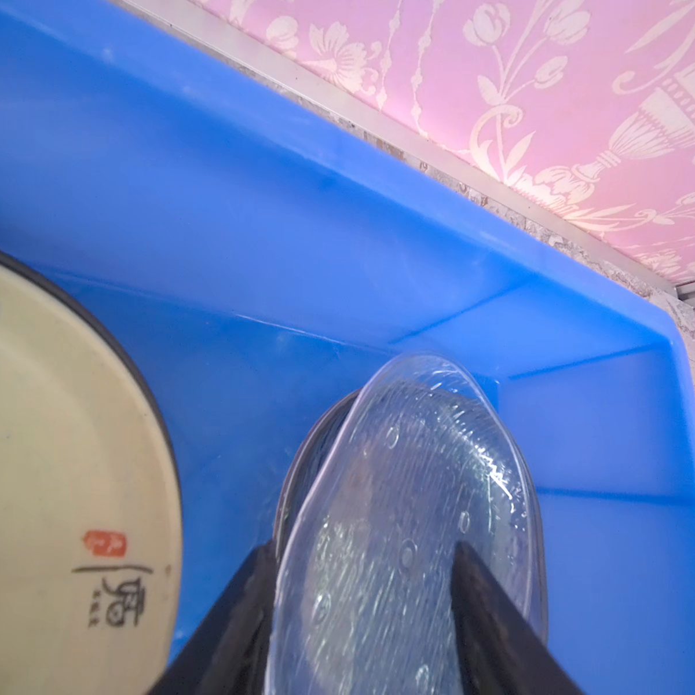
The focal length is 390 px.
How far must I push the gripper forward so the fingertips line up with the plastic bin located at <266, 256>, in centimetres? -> 5.5cm.
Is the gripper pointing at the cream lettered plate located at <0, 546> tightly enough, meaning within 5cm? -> No.
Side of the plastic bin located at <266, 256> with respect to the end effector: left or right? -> Left.
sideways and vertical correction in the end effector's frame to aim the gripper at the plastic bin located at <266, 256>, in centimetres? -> Left by 2.8cm, up by 5.6cm.
